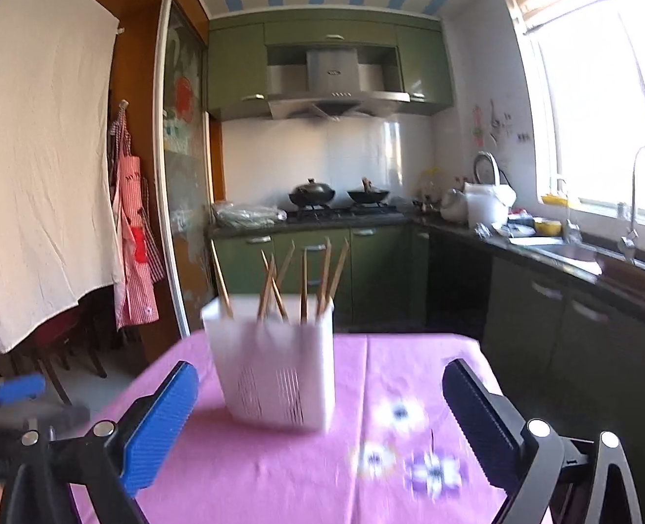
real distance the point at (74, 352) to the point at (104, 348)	1.0 ft
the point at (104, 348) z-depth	6.1 ft
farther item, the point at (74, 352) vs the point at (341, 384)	the point at (74, 352)
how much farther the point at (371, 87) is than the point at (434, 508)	6.5 ft
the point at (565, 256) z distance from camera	3.1 ft
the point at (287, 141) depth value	7.3 ft
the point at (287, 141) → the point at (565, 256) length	6.6 ft
